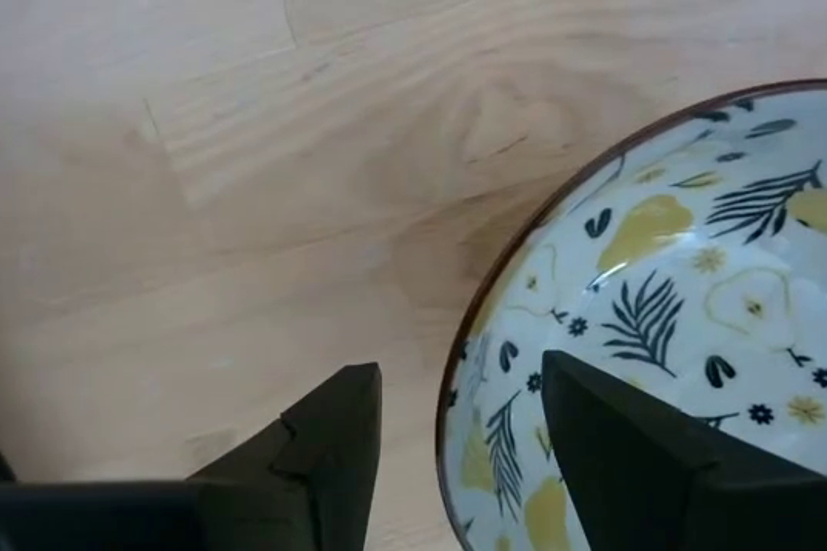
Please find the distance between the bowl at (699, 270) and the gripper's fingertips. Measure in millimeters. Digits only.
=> 73
